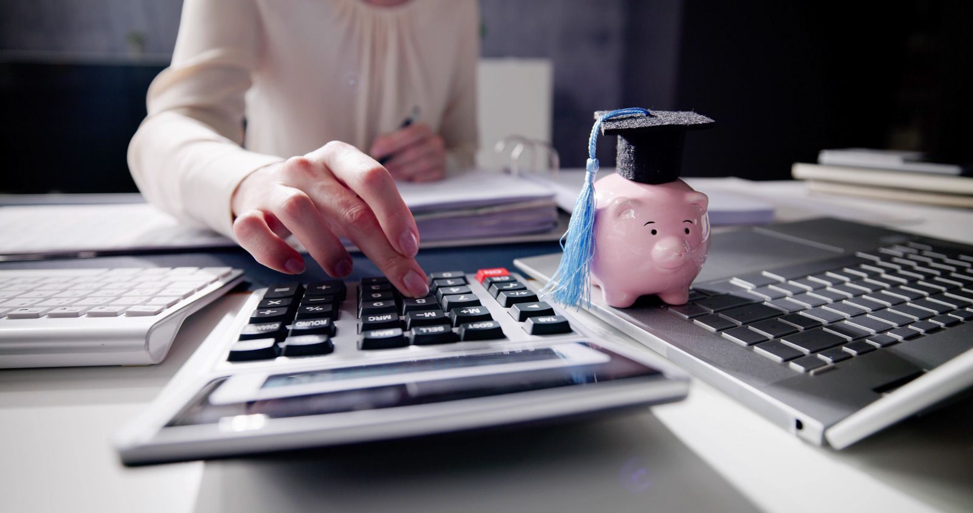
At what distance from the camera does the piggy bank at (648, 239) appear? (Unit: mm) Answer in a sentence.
The depth of the piggy bank at (648, 239) is 274 mm.
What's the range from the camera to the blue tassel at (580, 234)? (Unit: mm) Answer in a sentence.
The depth of the blue tassel at (580, 234) is 285 mm.
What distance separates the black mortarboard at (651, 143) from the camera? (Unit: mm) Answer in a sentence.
From the lens, the black mortarboard at (651, 143) is about 277 mm away.
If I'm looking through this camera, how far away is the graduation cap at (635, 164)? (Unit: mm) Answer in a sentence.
Seen from the camera, the graduation cap at (635, 164) lies at a depth of 282 mm.
